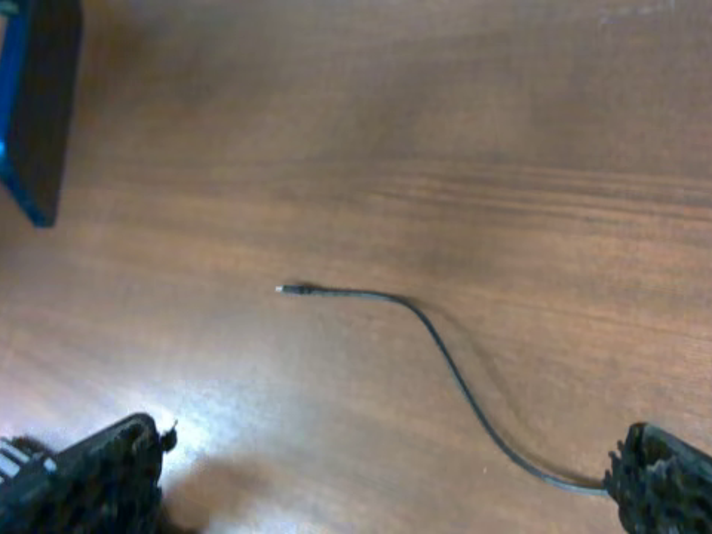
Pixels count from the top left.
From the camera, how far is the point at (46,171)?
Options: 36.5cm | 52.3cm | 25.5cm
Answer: 25.5cm
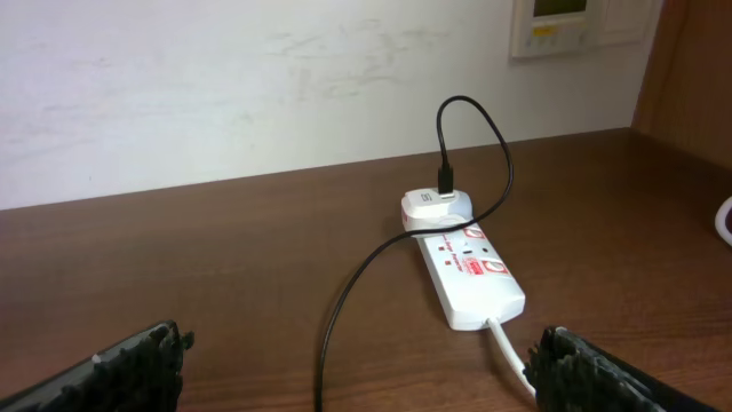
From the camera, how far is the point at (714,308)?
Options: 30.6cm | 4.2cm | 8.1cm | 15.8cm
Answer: 30.6cm
